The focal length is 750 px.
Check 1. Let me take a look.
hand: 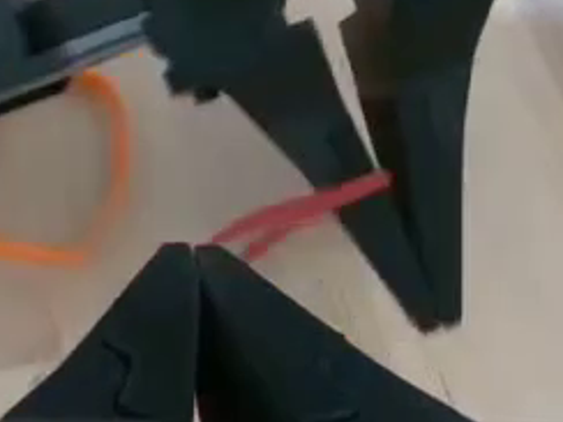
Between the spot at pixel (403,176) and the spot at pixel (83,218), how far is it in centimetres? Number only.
9.0
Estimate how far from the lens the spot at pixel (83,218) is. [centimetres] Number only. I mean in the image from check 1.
20.4
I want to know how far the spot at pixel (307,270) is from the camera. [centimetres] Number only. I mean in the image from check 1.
22.8
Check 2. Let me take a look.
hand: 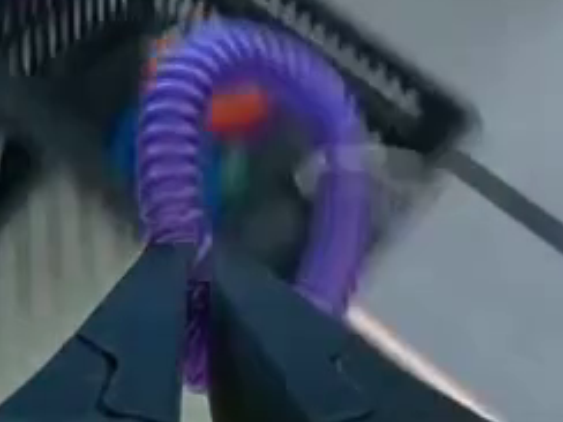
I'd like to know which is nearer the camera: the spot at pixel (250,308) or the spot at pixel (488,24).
spot at pixel (250,308)
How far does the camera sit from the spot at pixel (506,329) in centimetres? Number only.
155.4
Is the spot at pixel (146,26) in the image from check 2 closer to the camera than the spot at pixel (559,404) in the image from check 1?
nope
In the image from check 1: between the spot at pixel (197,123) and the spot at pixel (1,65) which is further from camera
spot at pixel (197,123)
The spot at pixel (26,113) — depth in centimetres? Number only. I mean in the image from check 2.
21.7
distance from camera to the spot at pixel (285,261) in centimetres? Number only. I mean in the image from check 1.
22.6
